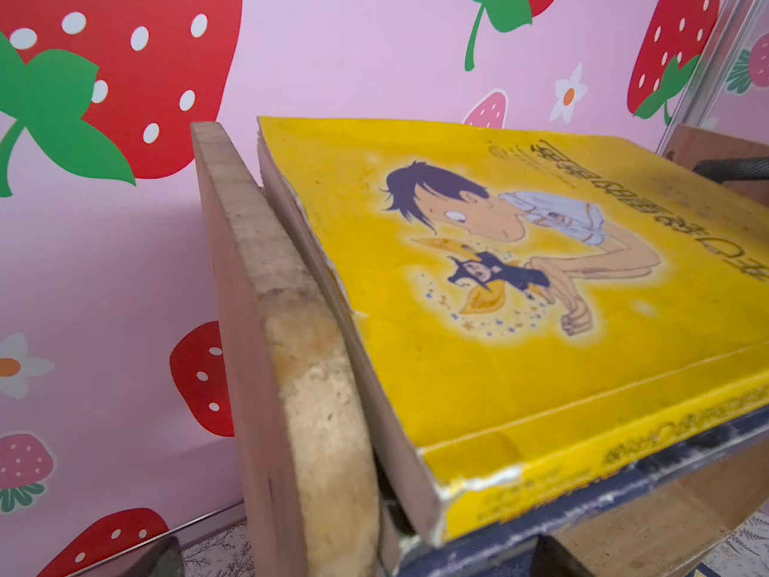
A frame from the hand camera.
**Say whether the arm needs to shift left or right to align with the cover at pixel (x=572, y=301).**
Easy: right.

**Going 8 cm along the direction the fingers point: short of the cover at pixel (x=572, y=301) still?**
No

